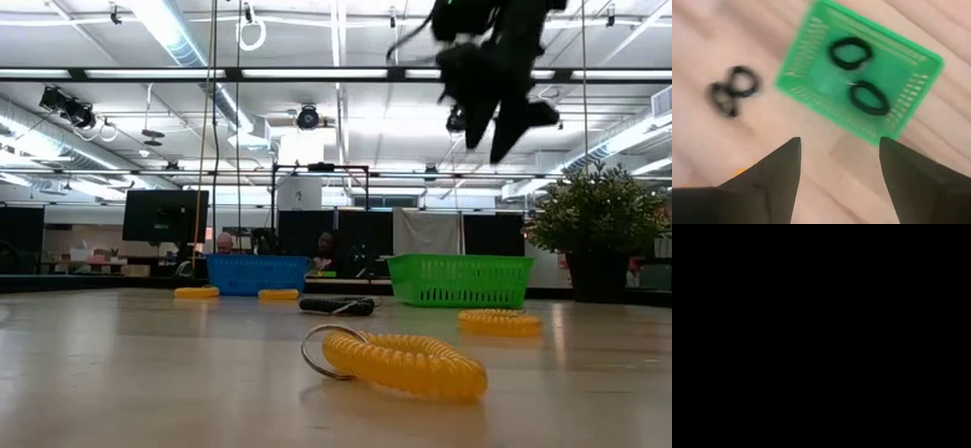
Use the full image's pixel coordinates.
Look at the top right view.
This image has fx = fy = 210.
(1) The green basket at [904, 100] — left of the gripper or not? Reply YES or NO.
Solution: NO.
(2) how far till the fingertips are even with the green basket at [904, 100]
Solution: Roughly 14.3 cm.
